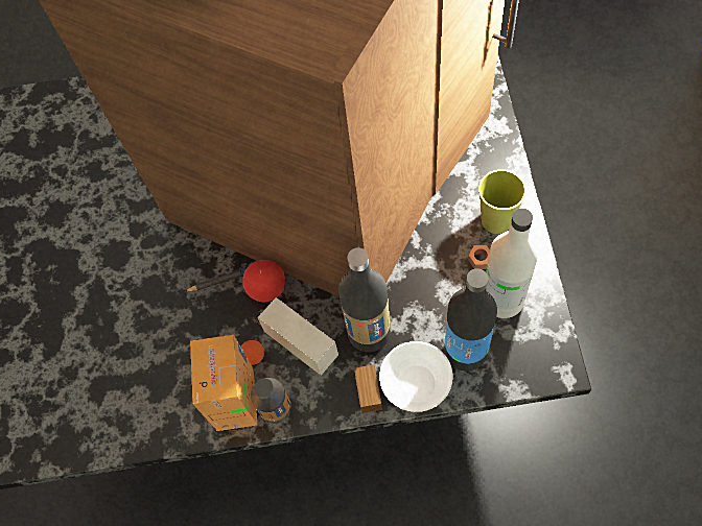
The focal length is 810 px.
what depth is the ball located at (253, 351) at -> The ball located at (253, 351) has a depth from the camera of 1.39 m.
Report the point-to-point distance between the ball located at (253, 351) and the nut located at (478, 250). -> Between the ball located at (253, 351) and the nut located at (478, 250), the distance is 0.44 m.
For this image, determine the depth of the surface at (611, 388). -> The surface at (611, 388) appears at a camera distance of 1.99 m.
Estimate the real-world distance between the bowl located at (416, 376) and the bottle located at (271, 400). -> The straight-line distance between the bowl located at (416, 376) and the bottle located at (271, 400) is 0.26 m.
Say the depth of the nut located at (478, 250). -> The nut located at (478, 250) has a depth from the camera of 1.47 m.
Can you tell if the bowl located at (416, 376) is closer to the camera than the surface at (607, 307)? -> Yes
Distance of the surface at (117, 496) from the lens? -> The camera sees the surface at (117, 496) at a depth of 1.97 m.
